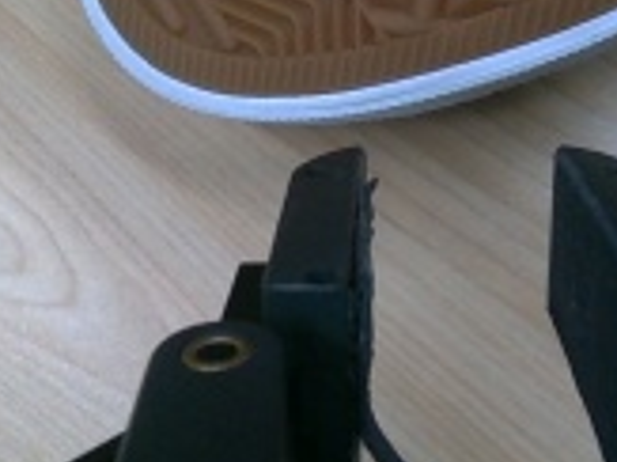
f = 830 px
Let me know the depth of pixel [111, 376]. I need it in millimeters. 182 millimeters
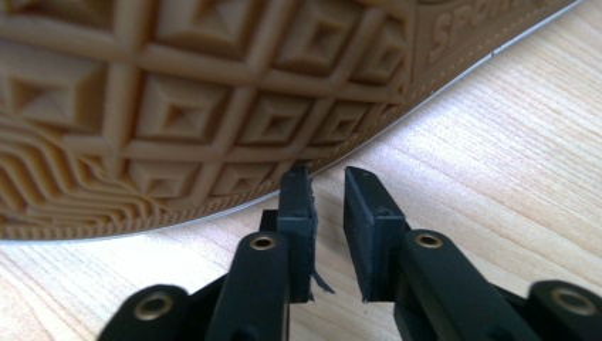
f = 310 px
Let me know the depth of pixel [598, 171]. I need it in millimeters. 120 millimeters
